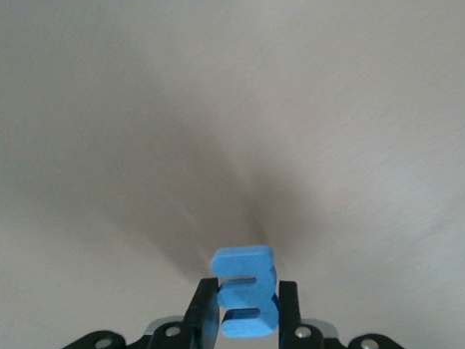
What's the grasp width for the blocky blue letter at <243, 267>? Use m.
~0.02 meters
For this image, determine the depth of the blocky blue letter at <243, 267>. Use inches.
~6 inches
